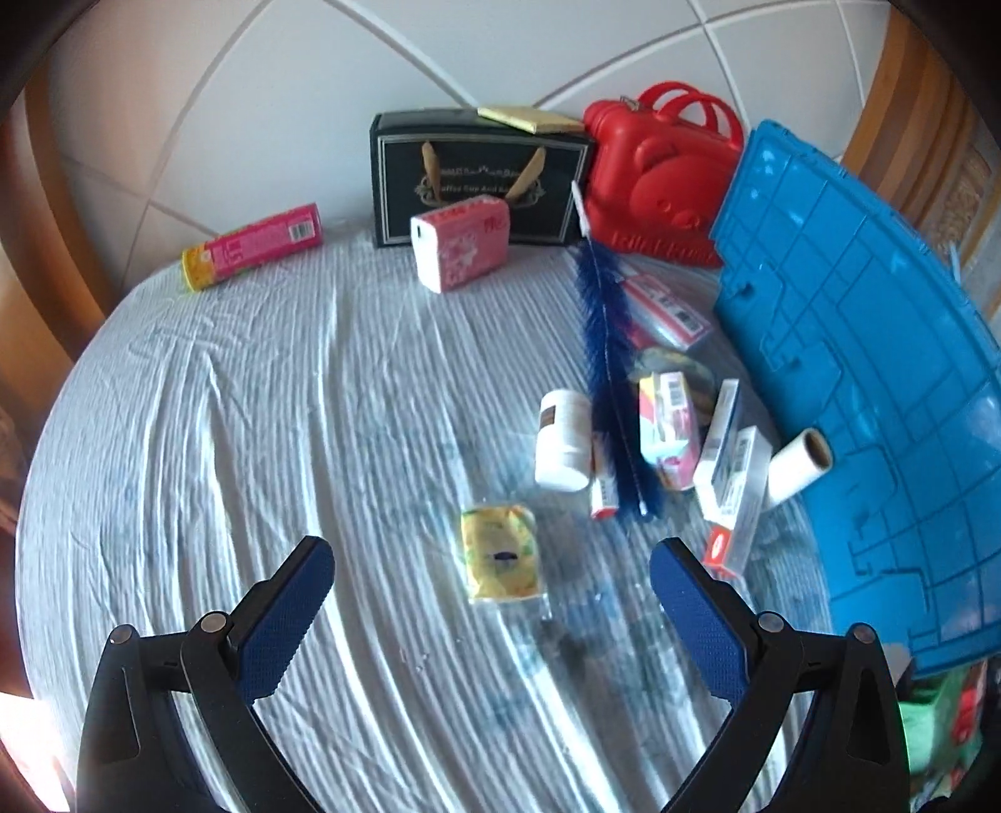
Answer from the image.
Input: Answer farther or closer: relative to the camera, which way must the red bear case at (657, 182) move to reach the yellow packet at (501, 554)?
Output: closer
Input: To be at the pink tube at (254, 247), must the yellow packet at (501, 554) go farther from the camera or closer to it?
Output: farther
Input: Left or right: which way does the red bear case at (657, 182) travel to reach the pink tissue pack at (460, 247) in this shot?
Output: left
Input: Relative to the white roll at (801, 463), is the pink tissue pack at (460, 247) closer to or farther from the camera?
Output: farther
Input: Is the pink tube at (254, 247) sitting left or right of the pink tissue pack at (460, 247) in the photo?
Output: left
